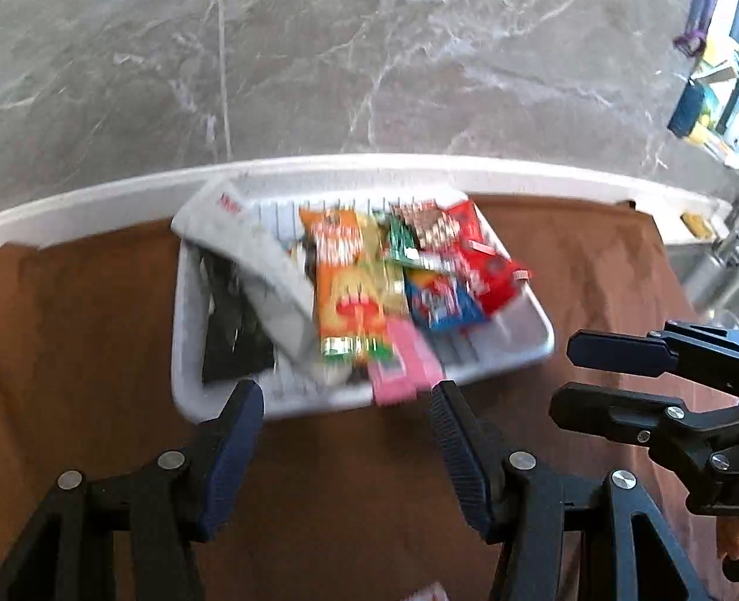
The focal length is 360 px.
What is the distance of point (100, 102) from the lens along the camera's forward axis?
0.198 m

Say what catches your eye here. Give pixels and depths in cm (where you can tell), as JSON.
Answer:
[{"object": "blue packet", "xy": [443, 302], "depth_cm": 25.2}, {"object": "brown cloth", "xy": [62, 361], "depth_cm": 20.5}, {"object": "white slatted tray", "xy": [526, 346]}, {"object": "pink packet", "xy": [404, 367], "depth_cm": 22.3}, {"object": "white-edged table", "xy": [62, 201], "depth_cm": 23.9}, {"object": "white packet", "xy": [254, 266], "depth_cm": 22.0}]

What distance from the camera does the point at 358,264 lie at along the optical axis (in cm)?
24.1

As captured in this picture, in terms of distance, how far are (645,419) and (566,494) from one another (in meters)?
0.057

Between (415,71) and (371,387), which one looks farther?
(415,71)

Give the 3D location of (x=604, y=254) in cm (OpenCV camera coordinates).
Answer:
(29.0, -5.5, 38.5)

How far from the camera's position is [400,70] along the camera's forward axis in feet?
0.862

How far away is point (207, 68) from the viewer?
21.5 cm

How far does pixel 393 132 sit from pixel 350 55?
8.7cm

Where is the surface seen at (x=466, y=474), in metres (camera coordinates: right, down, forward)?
(0.024, 0.042, 0.079)

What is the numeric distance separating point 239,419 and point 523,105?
377 mm

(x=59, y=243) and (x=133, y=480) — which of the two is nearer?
(x=133, y=480)

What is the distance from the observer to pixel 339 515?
0.191 metres

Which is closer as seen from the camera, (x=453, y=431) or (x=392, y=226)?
(x=453, y=431)

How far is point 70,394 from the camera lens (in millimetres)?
194

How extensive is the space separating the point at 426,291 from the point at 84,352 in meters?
0.263

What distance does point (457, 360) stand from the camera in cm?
27.0

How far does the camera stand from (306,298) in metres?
0.221
